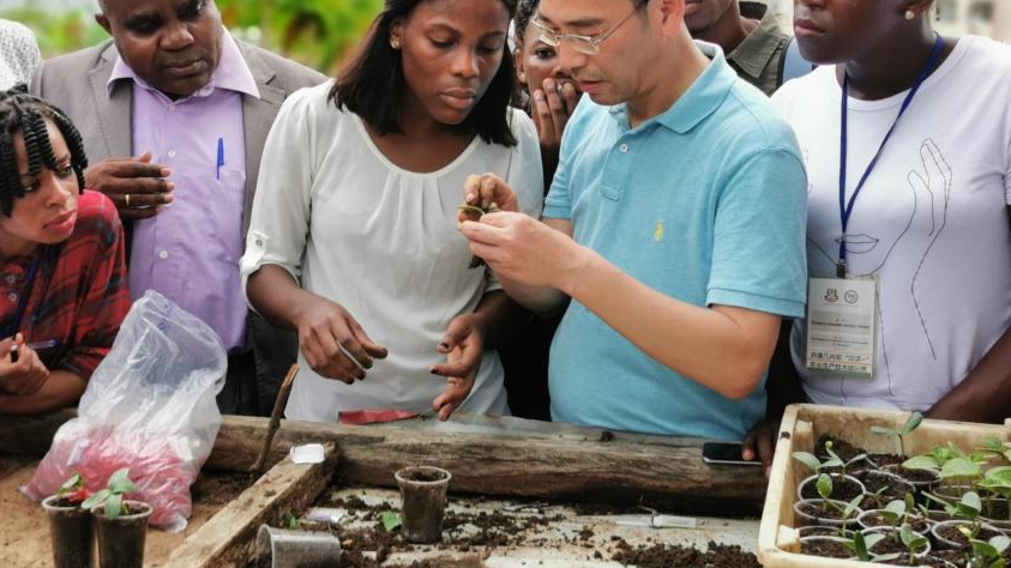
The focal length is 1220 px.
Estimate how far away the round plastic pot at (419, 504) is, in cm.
213.9
